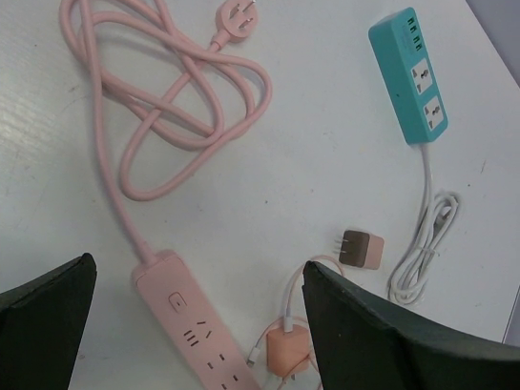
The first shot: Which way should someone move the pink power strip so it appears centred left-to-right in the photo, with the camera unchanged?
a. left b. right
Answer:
b
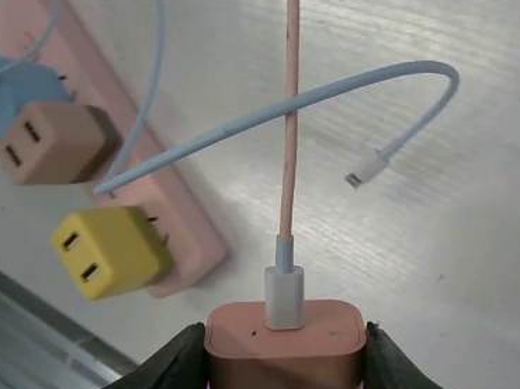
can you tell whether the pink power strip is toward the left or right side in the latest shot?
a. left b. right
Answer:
a
